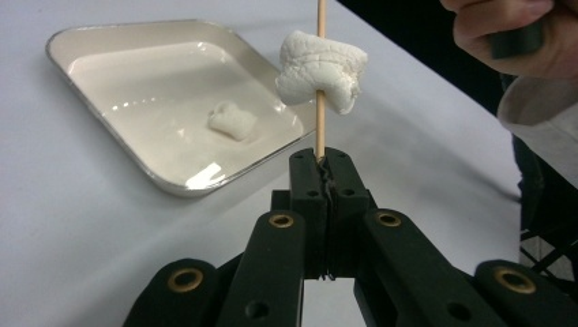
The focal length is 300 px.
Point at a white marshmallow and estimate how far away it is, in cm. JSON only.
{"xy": [323, 63], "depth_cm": 13.2}
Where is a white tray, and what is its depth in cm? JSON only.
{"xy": [151, 72], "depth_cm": 22.4}
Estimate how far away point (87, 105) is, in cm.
16.4
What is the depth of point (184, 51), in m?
0.256
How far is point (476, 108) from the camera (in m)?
0.467
